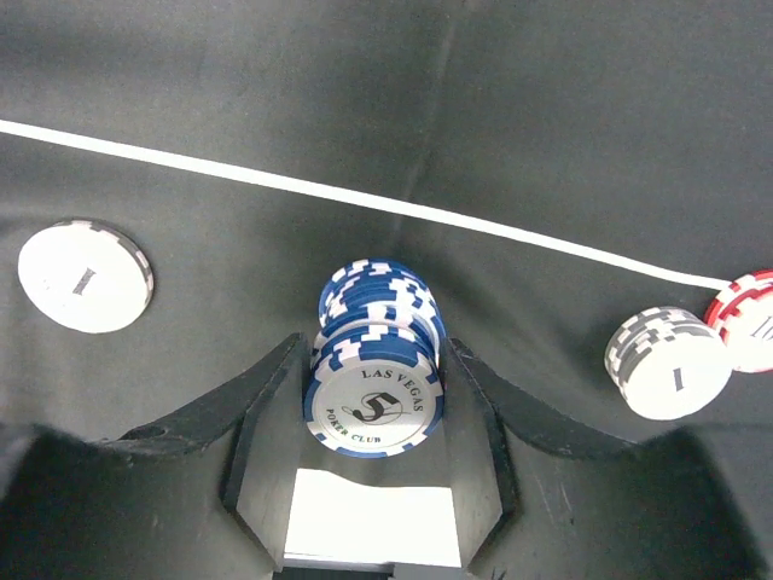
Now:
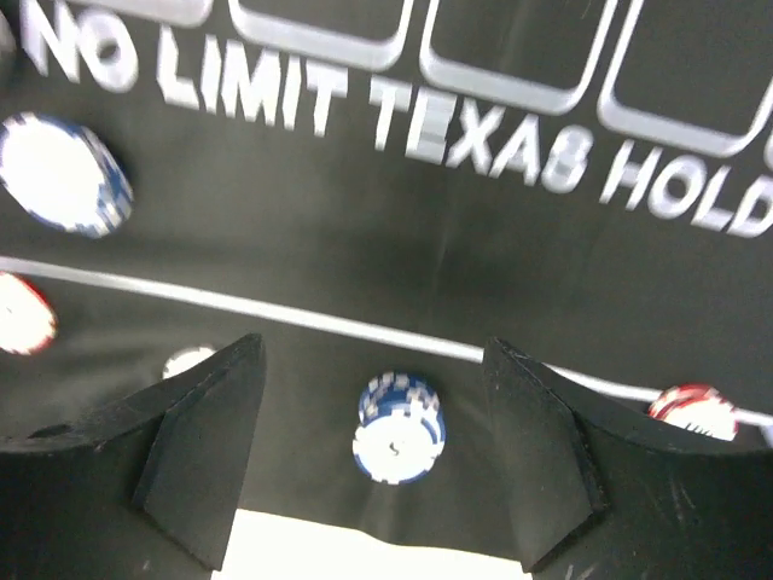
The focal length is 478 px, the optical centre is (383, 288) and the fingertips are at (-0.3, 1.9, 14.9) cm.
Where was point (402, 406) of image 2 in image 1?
[382, 304]
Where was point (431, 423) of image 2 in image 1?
[425, 326]
